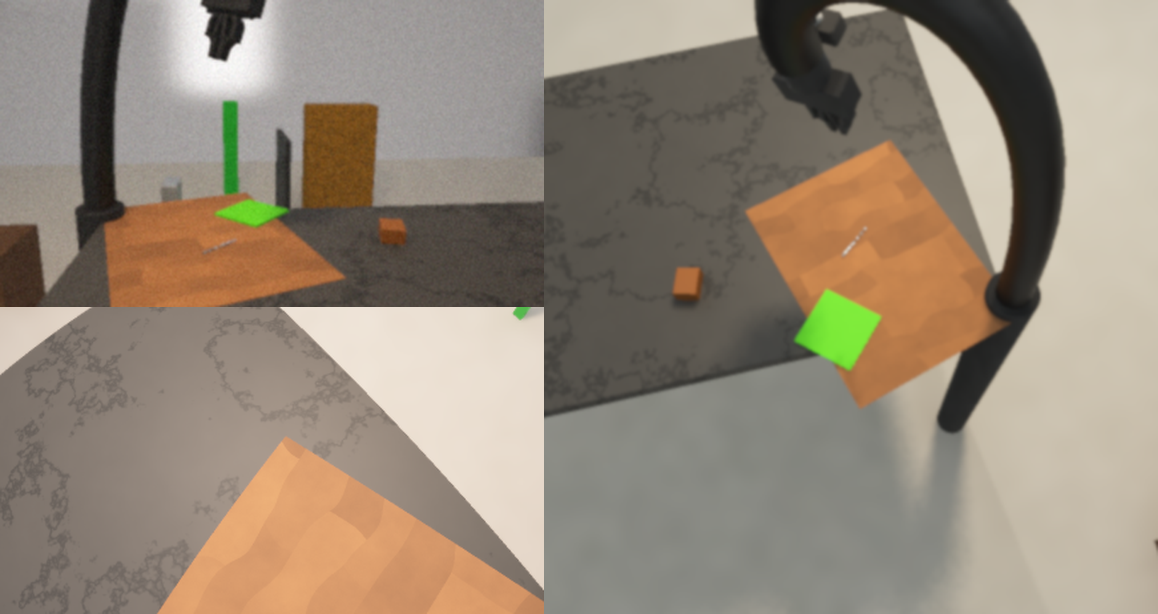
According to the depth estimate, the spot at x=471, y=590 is 403 millimetres from the camera.
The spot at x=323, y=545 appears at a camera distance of 431 millimetres.
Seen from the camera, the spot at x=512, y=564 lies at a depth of 411 millimetres.
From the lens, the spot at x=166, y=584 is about 425 millimetres away.
